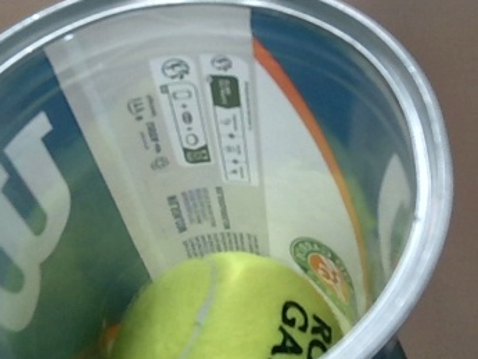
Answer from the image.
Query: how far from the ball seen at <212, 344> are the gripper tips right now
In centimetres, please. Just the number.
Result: 3.0
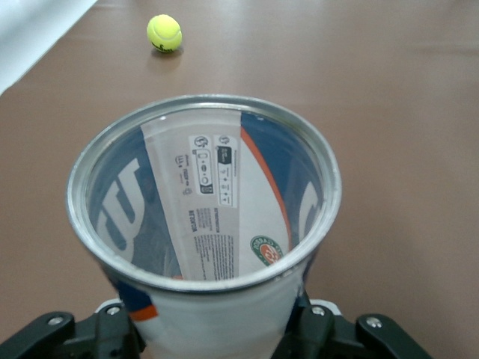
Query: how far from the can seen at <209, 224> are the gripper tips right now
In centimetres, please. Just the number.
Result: 3.9
